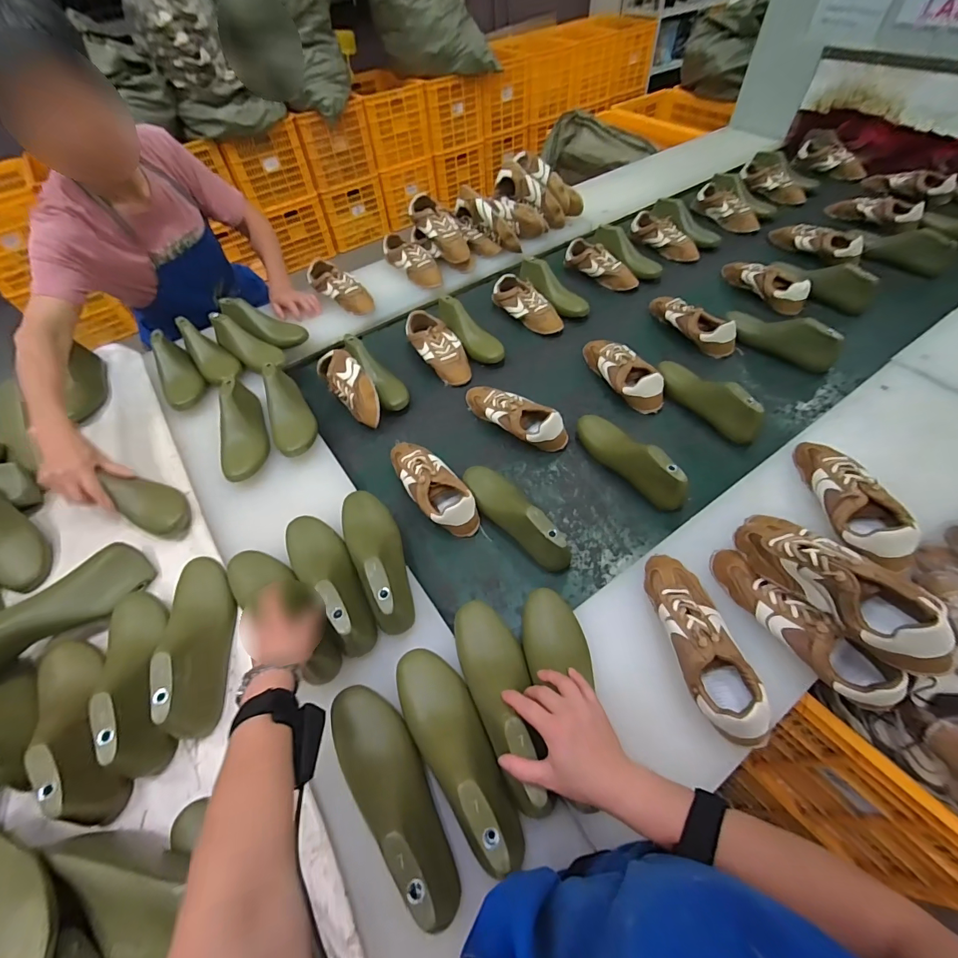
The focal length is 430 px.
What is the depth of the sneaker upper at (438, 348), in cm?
99.5
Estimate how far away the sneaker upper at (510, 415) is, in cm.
85.2
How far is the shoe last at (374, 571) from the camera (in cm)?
62.9
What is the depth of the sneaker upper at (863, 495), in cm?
64.4
